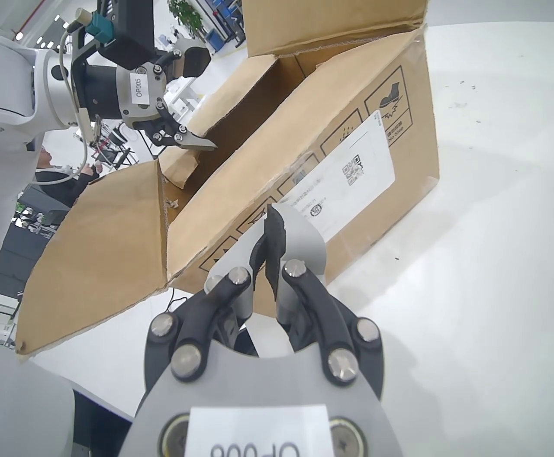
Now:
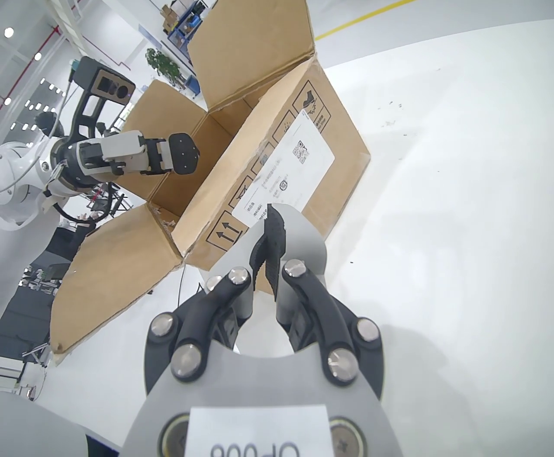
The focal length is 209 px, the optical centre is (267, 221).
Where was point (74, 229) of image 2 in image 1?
[77, 177]
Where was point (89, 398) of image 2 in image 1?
[79, 343]
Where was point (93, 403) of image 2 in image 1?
[83, 347]
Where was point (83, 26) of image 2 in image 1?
out of view
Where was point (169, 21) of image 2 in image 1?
out of view
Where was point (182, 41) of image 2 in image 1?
out of view
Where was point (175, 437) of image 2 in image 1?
on the gripper
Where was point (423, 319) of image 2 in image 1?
[478, 337]
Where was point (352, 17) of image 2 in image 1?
out of view
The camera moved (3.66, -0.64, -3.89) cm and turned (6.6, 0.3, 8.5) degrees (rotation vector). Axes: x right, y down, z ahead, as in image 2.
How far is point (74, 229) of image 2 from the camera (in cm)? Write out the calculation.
Same point in image 1: (77, 177)
Lens distortion: small
Corrected for the turn = (77, 177) rotated by (-6.6, -0.3, -8.5) degrees = (74, 230)
Disparity in y = 230 - 229 = 1 px, too small to triangulate
Estimated depth ≈ 173.2 cm
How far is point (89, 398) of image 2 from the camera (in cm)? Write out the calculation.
Same point in image 1: (79, 343)
Lens distortion: too large to triangulate
Estimated depth ≈ 176.5 cm
